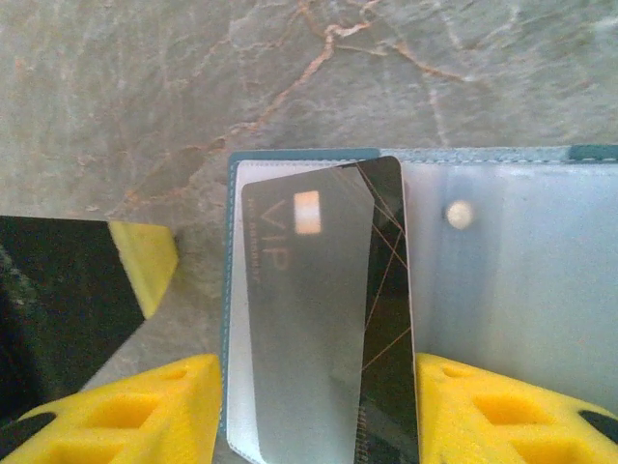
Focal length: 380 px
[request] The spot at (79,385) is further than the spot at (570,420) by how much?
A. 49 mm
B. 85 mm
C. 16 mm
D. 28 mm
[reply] A
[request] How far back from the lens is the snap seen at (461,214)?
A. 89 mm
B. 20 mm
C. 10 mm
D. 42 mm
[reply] A
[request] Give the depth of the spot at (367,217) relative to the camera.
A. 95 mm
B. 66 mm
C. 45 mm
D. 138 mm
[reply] A
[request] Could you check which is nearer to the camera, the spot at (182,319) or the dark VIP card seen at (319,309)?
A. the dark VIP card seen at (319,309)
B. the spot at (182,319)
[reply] A
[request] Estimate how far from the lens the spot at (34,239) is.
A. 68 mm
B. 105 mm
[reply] B
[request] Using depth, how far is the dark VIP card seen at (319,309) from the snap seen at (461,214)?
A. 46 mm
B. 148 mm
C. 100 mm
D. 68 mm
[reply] A
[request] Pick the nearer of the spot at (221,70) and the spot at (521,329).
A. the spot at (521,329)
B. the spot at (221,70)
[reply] A
